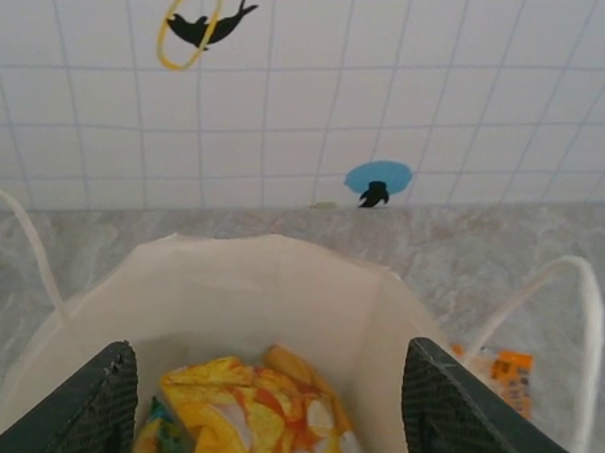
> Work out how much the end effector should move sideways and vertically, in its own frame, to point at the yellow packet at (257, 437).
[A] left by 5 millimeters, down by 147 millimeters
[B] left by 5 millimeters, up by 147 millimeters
[A] left by 5 millimeters, down by 147 millimeters
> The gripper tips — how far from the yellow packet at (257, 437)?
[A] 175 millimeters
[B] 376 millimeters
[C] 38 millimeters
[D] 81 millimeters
[A] 175 millimeters
